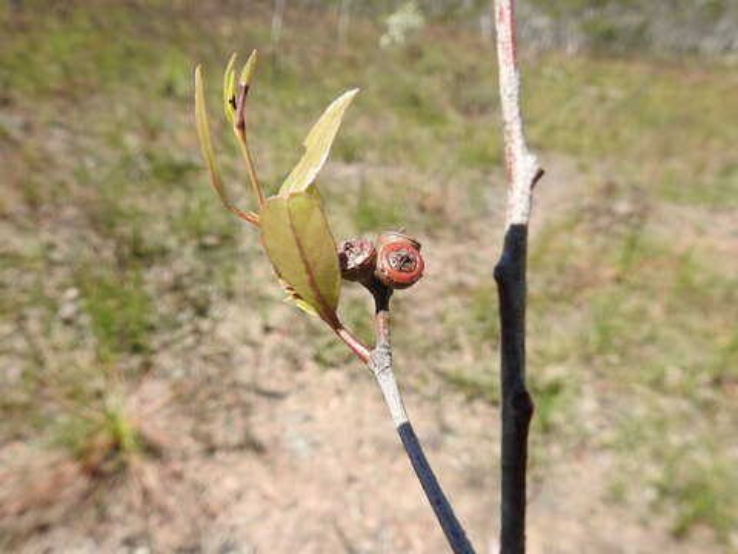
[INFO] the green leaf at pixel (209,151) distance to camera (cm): 12.5
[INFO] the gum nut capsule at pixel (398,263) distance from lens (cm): 13.8
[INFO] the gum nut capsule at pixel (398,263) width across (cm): 1.1
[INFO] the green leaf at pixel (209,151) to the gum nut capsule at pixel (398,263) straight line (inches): 1.8
